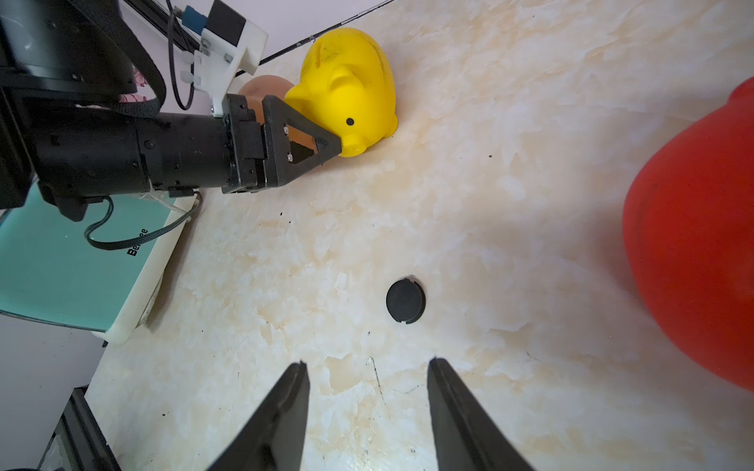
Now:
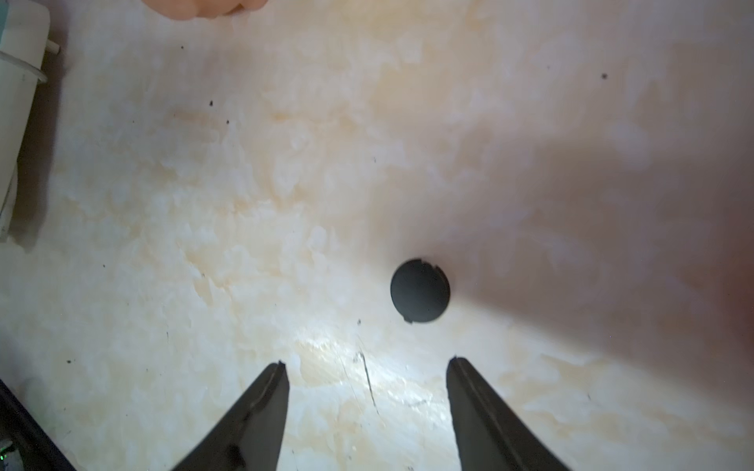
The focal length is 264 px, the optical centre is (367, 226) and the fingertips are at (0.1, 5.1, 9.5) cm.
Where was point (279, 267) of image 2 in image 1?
[317, 305]
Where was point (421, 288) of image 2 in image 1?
[405, 297]
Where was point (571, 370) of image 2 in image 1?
[512, 336]
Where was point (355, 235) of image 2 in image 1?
[364, 273]
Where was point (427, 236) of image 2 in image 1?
[407, 264]
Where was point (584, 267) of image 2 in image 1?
[504, 262]
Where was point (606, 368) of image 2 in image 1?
[534, 329]
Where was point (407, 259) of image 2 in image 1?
[395, 281]
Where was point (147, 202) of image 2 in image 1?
[237, 280]
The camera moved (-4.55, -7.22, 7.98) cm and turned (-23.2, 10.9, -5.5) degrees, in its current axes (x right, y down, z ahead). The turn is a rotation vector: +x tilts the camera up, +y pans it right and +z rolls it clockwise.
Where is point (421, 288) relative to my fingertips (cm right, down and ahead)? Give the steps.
Same point in image 1: (405, 297)
Lens distortion: small
Without the rotation = (405, 297) rotated by (23.2, -10.9, 5.5) degrees = (352, 189)
Disparity in y = 189 - 288 = -99 px
Pixels from centre = 189 - 226 = -37 px
Depth = (focal length * move down - pixels from centre * move ahead) / disparity = (264 * (-7.22) - (-37) * 7.98) / (-99) = (-1906.08 - (-295.26)) / (-99) = -1610.82 / (-99) = 16.3 cm
Right of the camera: about 3.3 cm
Down from the camera: about 3.6 cm
Offset = (right, down, depth) - fingertips = (3.3, 3.6, 16.3) - (0.1, 5.1, 9.5) = (3.2, -1.5, 6.8) cm
Between the fingers? no
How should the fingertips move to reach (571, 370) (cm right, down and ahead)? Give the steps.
Same point in image 1: (512, 336)
Lens distortion: small
Without the rotation = (512, 336) rotated by (23.2, -10.9, 5.5) degrees = (439, 229)
Disparity in y = 229 - 370 = -141 px
Pixels from centre = 229 - 226 = 3 px
Depth = (focal length * move down - pixels from centre * move ahead) / disparity = (264 * (-7.22) - 3 * 7.98) / (-141) = (-1906.08 - 23.94) / (-141) = -1930.02 / (-141) = 13.7 cm
Right of the camera: about 10.6 cm
Down from the camera: about 7.0 cm
Offset = (right, down, depth) - fingertips = (10.6, 7.0, 13.7) - (0.1, 5.1, 9.5) = (10.5, 1.9, 4.2) cm
Between the fingers? no
